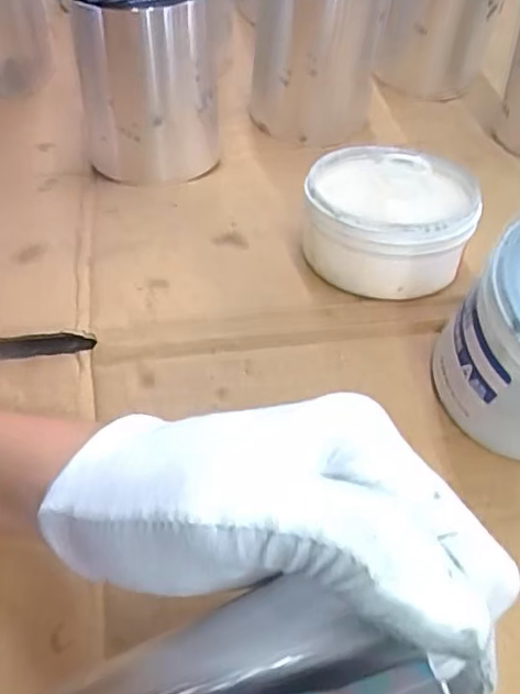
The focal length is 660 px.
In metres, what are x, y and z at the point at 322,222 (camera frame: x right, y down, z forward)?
(0.030, -0.060, 0.319)

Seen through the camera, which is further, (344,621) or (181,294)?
(181,294)

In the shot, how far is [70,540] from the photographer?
0.582ft

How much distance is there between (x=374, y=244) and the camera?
306 mm

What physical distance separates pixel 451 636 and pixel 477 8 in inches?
19.21

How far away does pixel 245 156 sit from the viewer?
1.579ft

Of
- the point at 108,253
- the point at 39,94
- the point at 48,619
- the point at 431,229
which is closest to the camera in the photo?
the point at 48,619

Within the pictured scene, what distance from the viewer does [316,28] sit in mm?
445

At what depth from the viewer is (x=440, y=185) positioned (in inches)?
13.32

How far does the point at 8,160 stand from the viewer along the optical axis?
474 mm

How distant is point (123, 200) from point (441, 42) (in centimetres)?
28.2

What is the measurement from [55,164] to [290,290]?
0.23m

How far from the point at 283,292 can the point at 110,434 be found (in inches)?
6.48

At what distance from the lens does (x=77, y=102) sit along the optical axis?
1.743ft

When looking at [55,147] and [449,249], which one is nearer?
[449,249]

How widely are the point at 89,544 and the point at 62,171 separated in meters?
0.36

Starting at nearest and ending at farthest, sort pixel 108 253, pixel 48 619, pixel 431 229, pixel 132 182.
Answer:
1. pixel 48 619
2. pixel 431 229
3. pixel 108 253
4. pixel 132 182

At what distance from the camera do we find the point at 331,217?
31.1 cm

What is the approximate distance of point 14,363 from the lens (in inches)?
11.92

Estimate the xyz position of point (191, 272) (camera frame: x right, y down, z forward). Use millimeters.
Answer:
(-36, -39, 343)

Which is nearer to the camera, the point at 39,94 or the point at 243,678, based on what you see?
the point at 243,678

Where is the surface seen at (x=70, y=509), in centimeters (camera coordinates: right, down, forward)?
(-5.0, 4.3, 17.2)

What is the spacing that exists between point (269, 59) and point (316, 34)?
0.05m
